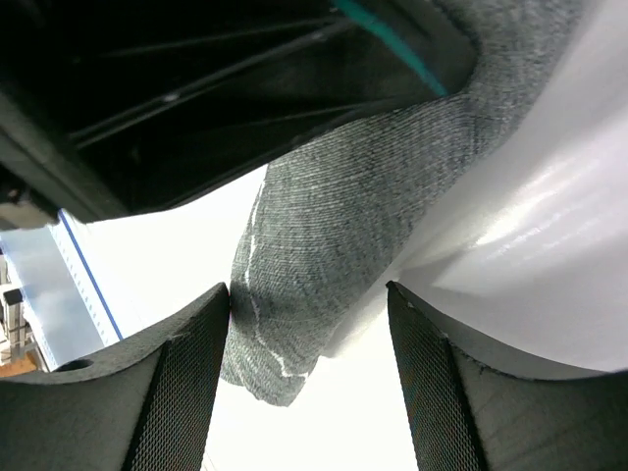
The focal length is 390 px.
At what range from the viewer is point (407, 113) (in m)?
0.09

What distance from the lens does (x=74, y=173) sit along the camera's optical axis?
61mm

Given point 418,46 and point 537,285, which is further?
point 537,285

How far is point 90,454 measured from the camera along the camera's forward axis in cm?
6.1

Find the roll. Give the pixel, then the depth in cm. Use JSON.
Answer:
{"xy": [342, 235], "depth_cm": 10.5}

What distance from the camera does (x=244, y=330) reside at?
0.477 ft

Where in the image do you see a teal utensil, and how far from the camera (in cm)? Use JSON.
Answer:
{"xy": [392, 39], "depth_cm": 7.2}

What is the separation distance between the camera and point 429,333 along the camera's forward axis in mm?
98

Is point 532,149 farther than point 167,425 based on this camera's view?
Yes

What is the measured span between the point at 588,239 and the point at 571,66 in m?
0.05

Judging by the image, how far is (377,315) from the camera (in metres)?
0.16

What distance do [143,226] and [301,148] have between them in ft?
0.74

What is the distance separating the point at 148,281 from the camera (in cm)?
31.7

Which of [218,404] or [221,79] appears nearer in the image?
[221,79]

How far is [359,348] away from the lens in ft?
0.57

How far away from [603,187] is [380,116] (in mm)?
62

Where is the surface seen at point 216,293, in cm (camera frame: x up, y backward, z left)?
(-2.0, -13.4, 3.4)

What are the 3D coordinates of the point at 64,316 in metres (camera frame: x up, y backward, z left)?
(-0.114, -0.541, 0.353)

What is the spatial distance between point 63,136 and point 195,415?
0.08 metres
